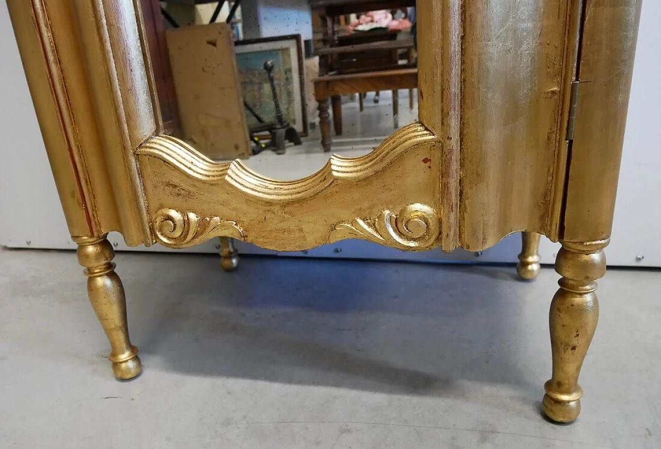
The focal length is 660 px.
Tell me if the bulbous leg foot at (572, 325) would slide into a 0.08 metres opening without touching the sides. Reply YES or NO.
YES.
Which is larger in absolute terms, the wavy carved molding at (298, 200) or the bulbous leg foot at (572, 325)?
wavy carved molding
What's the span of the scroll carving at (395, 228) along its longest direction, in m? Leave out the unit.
0.124
